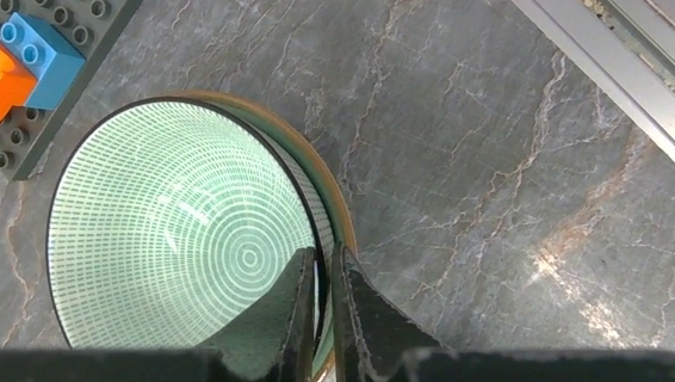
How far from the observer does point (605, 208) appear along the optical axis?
199 millimetres

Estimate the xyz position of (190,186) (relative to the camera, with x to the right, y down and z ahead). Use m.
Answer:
(-0.055, -0.001, 0.191)

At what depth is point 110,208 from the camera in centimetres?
18.8

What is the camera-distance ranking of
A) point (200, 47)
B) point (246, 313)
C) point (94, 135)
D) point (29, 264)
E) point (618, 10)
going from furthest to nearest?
point (29, 264) > point (200, 47) > point (618, 10) > point (94, 135) > point (246, 313)

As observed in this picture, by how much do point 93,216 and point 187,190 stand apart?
0.115ft

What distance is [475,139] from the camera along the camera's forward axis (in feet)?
0.695

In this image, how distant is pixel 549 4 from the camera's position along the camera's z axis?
203 millimetres

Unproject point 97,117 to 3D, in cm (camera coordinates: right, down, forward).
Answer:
(-12.4, -3.8, 26.3)

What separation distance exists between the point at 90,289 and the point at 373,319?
5.42 inches

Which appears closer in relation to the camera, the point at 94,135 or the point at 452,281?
the point at 94,135

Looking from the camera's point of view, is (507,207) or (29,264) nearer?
(507,207)

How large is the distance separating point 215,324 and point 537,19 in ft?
0.570

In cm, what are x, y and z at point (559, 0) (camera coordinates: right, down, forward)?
(8.6, -7.4, 20.2)

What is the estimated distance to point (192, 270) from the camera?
0.201 m

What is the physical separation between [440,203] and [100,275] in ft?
0.448

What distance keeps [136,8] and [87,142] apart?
10.9cm

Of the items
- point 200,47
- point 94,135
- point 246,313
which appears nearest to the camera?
point 246,313

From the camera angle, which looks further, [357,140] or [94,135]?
[357,140]

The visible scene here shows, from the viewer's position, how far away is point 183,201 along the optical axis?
7.64 inches

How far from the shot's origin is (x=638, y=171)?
19.6cm

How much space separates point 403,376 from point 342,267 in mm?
84

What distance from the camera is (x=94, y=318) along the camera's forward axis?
186 mm

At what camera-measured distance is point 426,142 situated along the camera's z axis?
0.217 meters
